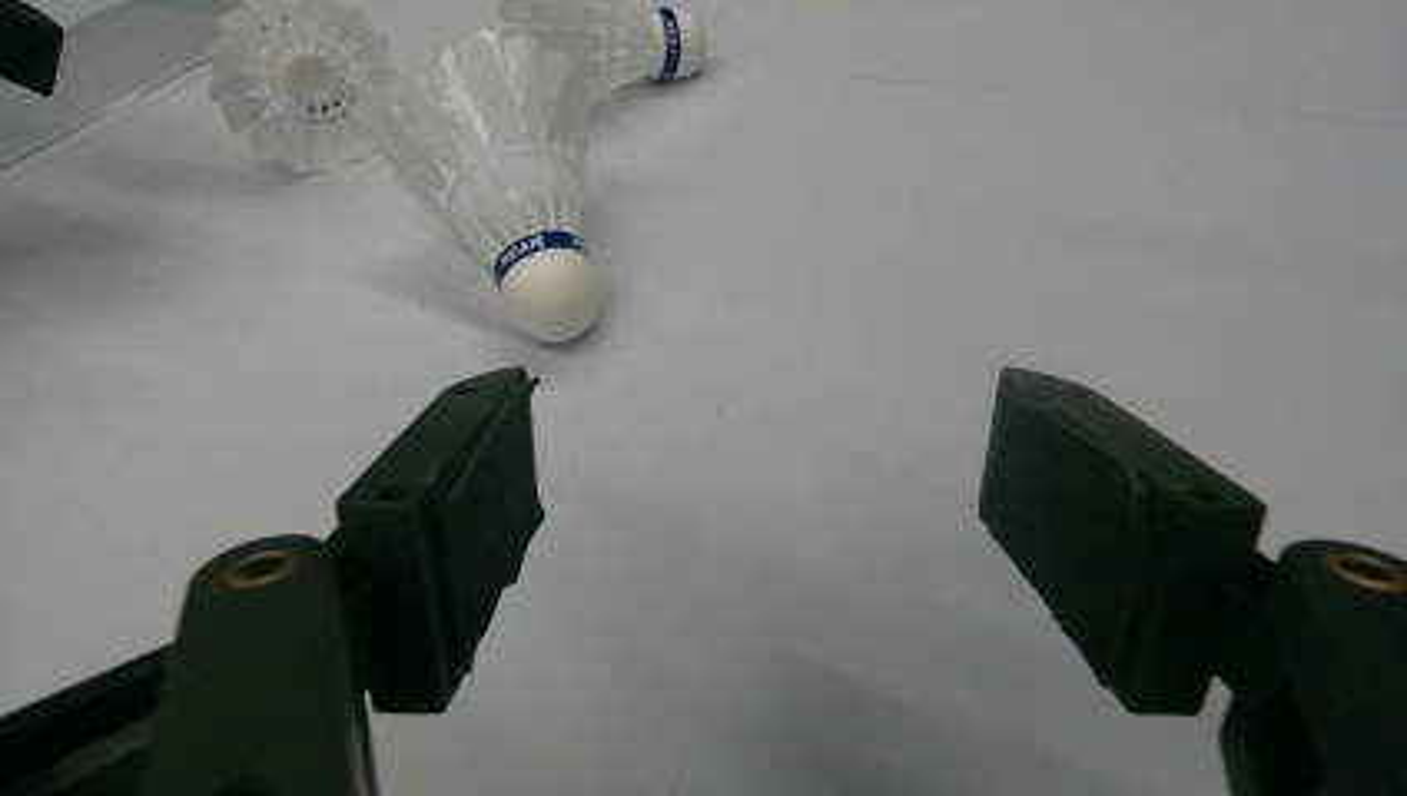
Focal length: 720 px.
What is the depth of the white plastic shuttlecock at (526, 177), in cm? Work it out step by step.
Real size ≈ 6.8 cm
Opposite edges: (432, 57), (590, 258)
Size in pixels = √((590 − 432)² + (258 − 57)²) = 256 px
Depth = focal length × real size / size in pixels = 720 × 6.8 / 256 = 19.1 cm
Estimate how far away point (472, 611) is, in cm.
7.6
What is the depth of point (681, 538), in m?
0.148
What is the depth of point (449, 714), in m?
0.129
